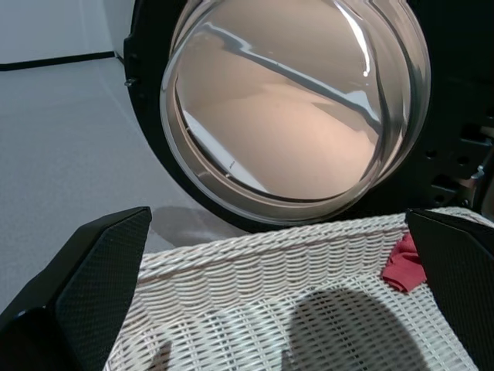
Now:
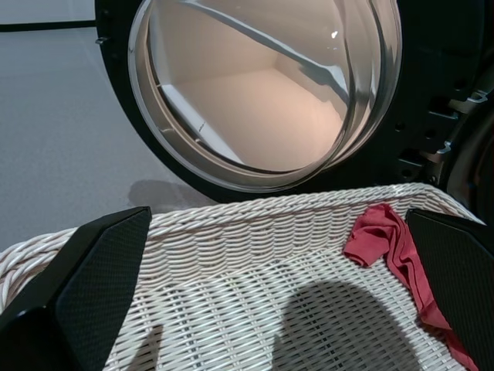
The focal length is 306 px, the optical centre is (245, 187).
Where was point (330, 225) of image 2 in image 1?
[364, 251]
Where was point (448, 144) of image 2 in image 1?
[480, 168]
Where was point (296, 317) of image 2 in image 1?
[334, 344]
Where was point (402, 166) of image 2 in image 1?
[436, 192]
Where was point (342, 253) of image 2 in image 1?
[378, 280]
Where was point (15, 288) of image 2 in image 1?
hidden
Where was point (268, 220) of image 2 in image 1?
[304, 247]
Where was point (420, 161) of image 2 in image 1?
[453, 186]
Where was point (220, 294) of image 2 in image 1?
[258, 320]
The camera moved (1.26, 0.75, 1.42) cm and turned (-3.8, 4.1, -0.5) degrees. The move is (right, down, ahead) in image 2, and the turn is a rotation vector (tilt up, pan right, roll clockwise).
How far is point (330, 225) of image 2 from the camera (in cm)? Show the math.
Match in image 1: (364, 251)
Lens distortion: small
With the camera's turn undone = (364, 251) rotated by (3.8, -4.1, 0.5) degrees = (338, 230)
Parallax in x = 338 - 330 = 8 px, too small to triangulate
Estimated depth ~ 30.2 cm
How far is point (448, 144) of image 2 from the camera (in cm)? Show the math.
Match in image 1: (480, 168)
Lens distortion: small
With the camera's turn undone = (480, 168) rotated by (3.8, -4.1, 0.5) degrees = (448, 151)
Parallax in y = 151 - 144 = 7 px, too small to triangulate
Estimated depth ~ 32.7 cm
